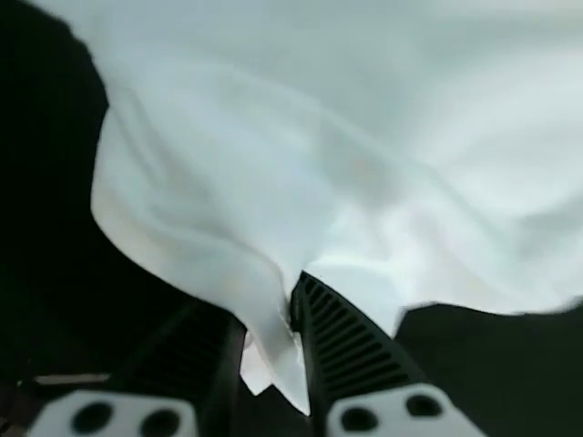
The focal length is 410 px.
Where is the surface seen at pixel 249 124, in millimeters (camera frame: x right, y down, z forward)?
(-16, -28, 121)

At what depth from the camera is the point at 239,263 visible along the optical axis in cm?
13.1

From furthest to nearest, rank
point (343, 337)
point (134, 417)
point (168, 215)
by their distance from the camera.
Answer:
point (168, 215), point (343, 337), point (134, 417)

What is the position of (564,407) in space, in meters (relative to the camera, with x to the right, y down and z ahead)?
(0.117, 0.084, 0.183)

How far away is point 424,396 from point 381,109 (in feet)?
0.244

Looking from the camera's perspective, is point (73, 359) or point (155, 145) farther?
point (73, 359)

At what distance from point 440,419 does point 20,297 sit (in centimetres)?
18.2

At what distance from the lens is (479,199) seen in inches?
5.07

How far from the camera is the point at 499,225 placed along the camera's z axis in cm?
13.2

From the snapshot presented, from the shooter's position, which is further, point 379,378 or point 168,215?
point 168,215

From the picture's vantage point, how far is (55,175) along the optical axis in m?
0.138

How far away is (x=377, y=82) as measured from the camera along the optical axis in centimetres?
11.1

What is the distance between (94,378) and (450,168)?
0.200m

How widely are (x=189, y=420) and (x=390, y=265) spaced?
91 mm

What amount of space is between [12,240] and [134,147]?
3.04 inches

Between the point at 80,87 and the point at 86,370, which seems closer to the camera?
the point at 80,87

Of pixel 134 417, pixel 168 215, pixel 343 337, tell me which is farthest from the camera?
pixel 168 215

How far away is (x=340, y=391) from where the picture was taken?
85 millimetres

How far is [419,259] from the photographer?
143 mm

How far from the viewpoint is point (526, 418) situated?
19.0 centimetres

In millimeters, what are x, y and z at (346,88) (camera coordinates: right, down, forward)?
(12, -36, 113)

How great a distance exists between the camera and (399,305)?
15.4 centimetres

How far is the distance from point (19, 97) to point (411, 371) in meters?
0.133
